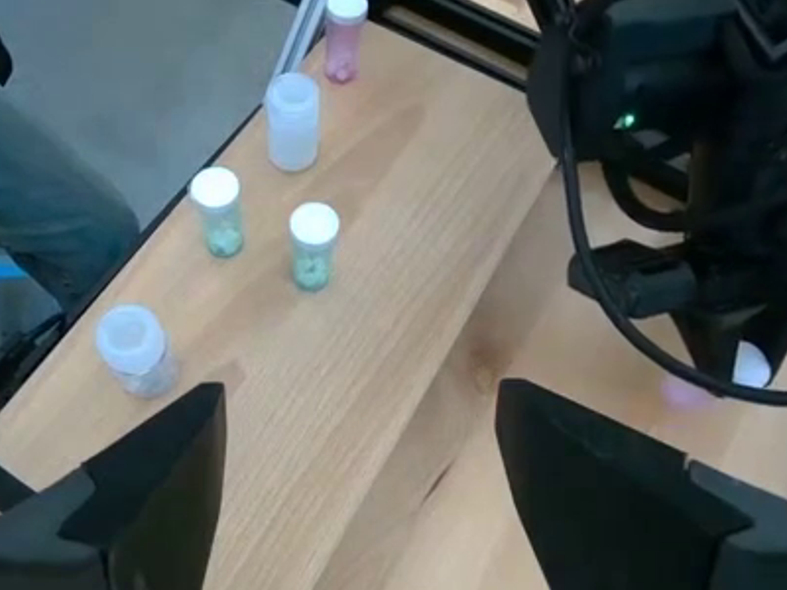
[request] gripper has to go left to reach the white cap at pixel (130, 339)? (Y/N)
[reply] Y
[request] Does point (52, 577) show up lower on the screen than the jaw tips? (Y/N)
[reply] Y
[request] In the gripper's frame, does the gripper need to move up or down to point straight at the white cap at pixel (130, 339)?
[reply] down
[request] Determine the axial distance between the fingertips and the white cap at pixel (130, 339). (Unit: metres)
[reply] 0.187
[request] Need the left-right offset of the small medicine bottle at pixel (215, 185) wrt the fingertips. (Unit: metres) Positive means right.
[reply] -0.068
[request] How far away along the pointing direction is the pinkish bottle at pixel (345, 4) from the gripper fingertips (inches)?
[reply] 14.1
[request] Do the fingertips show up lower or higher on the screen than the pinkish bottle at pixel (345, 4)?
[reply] lower
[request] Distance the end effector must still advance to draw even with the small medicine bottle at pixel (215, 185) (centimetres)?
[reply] 25.3
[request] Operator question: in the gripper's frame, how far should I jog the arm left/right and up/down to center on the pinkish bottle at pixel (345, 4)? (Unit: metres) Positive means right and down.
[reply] [0.006, -0.095]
